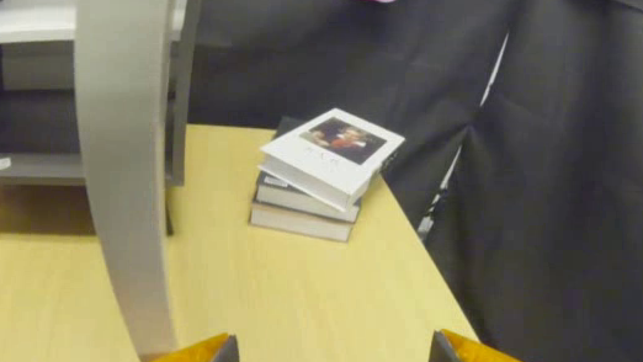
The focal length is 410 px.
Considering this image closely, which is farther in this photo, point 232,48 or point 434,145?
point 434,145

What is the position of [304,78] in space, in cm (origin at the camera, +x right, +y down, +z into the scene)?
(-3.7, -25.6, 83.5)

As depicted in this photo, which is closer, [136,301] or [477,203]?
[136,301]

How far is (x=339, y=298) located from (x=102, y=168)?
1.522ft

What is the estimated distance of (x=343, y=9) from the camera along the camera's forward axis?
2.501 feet

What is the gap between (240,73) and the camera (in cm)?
78.9

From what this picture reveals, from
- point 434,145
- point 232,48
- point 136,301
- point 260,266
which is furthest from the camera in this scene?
point 434,145

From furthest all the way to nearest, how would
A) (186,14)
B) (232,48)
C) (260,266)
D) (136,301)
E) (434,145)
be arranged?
(434,145), (232,48), (260,266), (186,14), (136,301)

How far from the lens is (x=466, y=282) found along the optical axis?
1.064m

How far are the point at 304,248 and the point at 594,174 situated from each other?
634 millimetres

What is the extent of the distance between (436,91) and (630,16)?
1.740ft

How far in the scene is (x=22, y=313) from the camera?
0.340m

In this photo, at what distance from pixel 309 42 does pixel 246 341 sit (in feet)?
2.181

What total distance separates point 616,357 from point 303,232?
773 millimetres

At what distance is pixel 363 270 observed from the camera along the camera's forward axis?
0.546 m

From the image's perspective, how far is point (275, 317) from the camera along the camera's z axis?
0.452m

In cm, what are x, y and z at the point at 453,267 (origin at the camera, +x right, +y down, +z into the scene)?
(39.9, 29.6, 111.0)

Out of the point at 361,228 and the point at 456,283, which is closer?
the point at 361,228

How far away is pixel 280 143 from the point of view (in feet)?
1.952

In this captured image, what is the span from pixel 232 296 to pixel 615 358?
0.833 meters

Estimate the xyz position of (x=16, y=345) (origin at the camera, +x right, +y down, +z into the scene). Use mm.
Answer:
(-345, 205, 302)

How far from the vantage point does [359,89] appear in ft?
2.898

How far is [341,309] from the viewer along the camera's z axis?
1.576 ft
